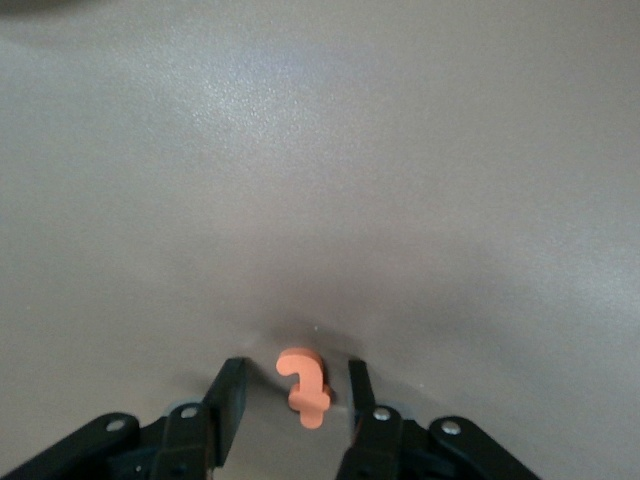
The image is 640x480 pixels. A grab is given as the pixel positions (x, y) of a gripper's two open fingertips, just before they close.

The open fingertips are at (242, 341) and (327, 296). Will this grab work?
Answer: No

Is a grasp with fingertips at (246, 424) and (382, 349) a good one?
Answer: Yes

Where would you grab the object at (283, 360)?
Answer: [[263, 396], [355, 366]]

